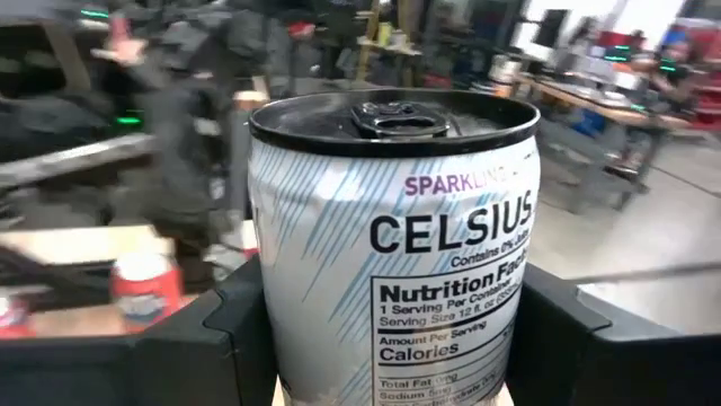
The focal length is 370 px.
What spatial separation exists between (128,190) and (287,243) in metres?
0.243

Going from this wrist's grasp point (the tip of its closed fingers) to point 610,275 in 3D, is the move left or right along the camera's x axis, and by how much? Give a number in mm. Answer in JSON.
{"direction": "right", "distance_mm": 1568}

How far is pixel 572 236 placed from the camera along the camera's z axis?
2.622 metres

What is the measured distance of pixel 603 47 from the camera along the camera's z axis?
3232 mm

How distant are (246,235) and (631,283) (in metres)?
2.505

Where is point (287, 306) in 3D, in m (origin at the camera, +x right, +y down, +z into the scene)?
(-0.013, 0.019, 0.066)

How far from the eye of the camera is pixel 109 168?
0.229 metres

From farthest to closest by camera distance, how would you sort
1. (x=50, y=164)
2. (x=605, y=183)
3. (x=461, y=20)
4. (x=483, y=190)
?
1. (x=461, y=20)
2. (x=605, y=183)
3. (x=50, y=164)
4. (x=483, y=190)

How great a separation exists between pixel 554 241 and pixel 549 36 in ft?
7.373

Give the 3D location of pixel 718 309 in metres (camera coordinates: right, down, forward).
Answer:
(2.124, 0.646, 2.141)

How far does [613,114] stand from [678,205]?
1.613 metres

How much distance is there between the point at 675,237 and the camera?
285.9cm

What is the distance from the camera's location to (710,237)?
295.2cm

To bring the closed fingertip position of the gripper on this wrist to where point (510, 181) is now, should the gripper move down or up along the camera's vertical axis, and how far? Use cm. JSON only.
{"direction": "up", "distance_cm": 2.2}

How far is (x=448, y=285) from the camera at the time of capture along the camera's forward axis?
60mm

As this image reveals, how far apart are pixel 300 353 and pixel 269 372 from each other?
0.011 metres

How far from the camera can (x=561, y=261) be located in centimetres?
231.9

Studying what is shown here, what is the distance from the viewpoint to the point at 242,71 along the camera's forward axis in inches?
20.88

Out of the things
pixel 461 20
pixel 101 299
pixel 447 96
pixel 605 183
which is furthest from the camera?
pixel 461 20

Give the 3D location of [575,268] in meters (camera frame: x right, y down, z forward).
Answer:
(1.353, 0.430, 2.265)

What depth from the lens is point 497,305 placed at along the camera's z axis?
2.62 inches

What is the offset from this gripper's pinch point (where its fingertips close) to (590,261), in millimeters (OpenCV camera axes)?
(1512, 381, 2264)

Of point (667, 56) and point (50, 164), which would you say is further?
point (667, 56)

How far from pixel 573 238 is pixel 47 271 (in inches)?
114.19

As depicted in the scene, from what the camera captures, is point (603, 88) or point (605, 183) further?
point (605, 183)

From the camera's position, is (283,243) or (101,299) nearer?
(283,243)

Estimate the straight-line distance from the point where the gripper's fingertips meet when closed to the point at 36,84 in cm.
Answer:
23.4
